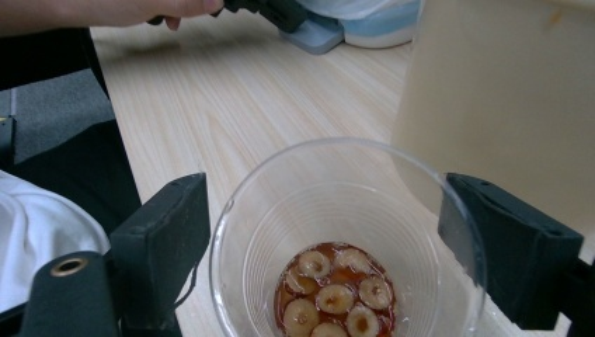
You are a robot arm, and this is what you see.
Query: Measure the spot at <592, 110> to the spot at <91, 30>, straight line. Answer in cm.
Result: ~43.3cm.
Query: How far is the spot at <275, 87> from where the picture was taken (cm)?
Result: ~26.8cm.
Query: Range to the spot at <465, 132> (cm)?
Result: ~14.5cm.
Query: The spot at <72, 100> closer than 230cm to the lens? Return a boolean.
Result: True
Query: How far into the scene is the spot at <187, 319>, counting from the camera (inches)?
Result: ~6.2in.
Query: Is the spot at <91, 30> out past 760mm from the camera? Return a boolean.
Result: False
